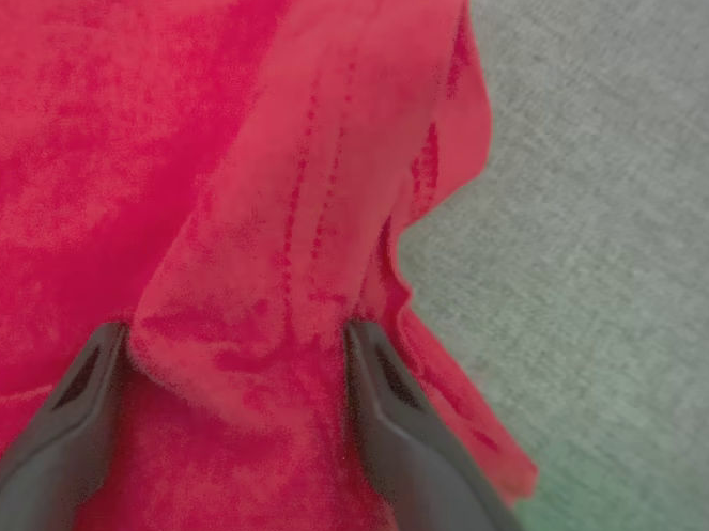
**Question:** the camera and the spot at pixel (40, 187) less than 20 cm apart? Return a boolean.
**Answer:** true

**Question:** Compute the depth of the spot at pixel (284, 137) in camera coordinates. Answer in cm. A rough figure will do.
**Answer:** 10 cm

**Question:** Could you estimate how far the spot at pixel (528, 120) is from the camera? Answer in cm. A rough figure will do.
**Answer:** 12 cm

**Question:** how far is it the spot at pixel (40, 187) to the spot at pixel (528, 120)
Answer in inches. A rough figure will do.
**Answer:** 4 in

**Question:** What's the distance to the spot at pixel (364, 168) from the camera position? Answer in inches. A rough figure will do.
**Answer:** 4 in

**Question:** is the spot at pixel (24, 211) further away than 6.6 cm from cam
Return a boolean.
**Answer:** true

